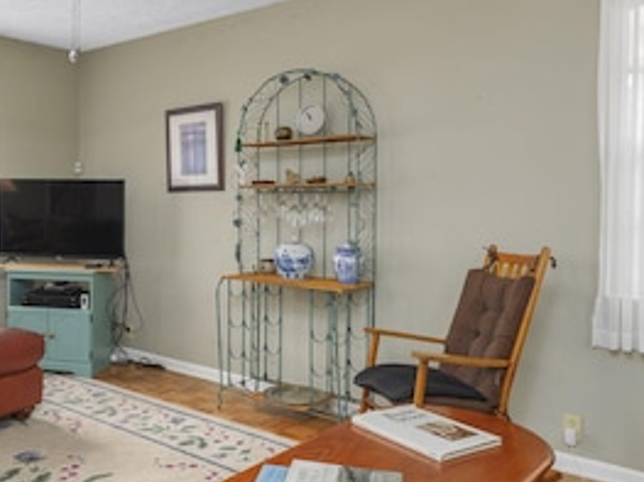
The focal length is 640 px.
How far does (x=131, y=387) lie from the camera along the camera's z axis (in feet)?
13.8

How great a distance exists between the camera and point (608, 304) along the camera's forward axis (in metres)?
3.18

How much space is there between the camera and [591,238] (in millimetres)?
3250

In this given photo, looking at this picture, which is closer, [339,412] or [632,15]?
[632,15]

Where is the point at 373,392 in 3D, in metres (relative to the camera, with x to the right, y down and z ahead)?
(0.19, 0.66, 2.97)

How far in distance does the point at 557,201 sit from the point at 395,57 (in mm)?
1161

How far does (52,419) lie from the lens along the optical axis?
3443 mm

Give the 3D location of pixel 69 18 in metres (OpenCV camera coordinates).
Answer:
(-1.77, -1.56, 4.18)

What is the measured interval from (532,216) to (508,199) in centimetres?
14

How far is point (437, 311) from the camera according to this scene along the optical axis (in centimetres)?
367

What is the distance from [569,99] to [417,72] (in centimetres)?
78

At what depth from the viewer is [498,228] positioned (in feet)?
11.4

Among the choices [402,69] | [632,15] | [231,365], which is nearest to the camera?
[632,15]

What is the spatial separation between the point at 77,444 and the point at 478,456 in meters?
1.99

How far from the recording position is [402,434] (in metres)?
2.23

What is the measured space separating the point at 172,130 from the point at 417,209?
1979 mm

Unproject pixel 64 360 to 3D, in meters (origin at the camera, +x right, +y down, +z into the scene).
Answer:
(-1.85, 0.86, 4.38)

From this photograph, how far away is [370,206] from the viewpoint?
12.7 feet

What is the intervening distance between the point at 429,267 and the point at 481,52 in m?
1.16

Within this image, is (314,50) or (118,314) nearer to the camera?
(314,50)

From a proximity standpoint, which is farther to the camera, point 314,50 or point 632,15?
point 314,50

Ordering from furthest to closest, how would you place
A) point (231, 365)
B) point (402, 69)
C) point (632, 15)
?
point (231, 365)
point (402, 69)
point (632, 15)

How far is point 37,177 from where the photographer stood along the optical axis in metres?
4.87
